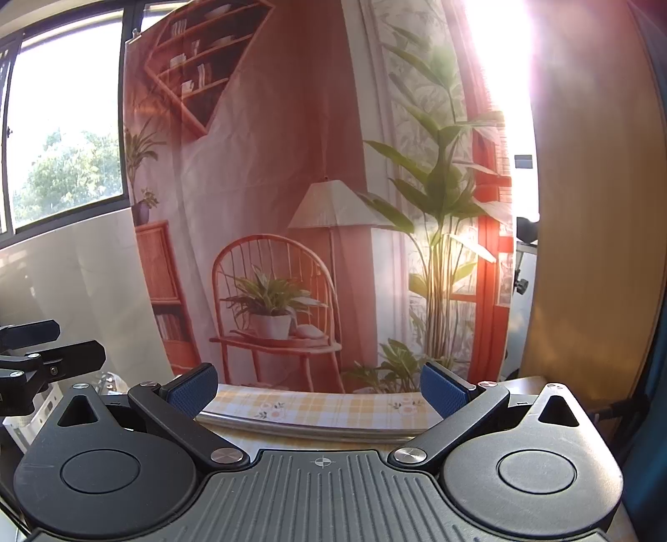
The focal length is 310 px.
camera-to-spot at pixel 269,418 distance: 59 centimetres.
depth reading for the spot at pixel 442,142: 66 centimetres.
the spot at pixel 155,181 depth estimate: 91 centimetres.
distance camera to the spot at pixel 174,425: 7 centimetres.
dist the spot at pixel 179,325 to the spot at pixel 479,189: 107 centimetres.
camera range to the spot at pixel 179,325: 107 centimetres.
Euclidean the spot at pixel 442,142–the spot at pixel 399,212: 22 centimetres.
